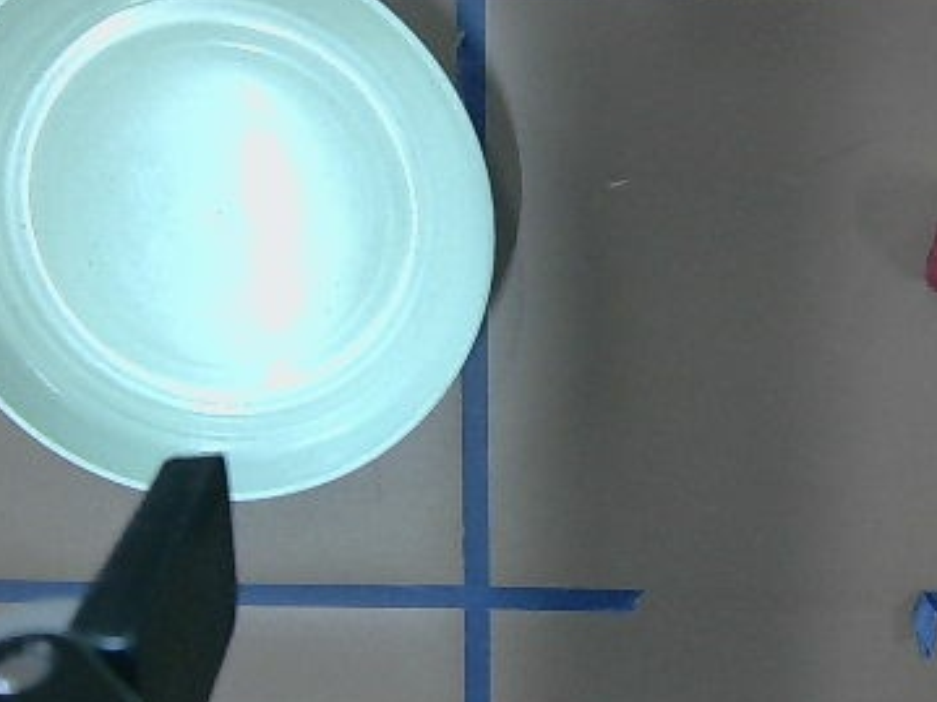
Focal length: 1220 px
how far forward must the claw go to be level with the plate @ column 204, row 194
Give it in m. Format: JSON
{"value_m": 0.263}

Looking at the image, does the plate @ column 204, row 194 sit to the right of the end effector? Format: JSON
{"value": false}

